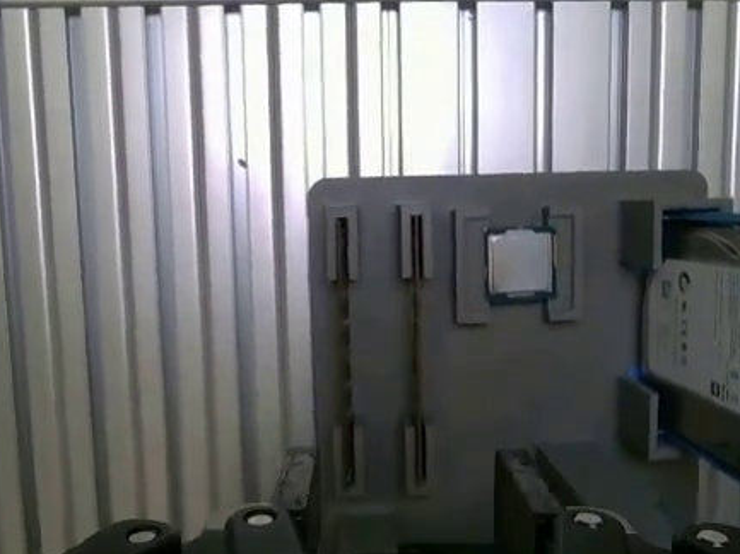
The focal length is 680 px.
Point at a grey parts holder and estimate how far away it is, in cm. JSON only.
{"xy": [443, 368], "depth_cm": 35.3}
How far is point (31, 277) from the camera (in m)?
0.349
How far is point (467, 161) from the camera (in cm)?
34.9
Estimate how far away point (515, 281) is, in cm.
33.9
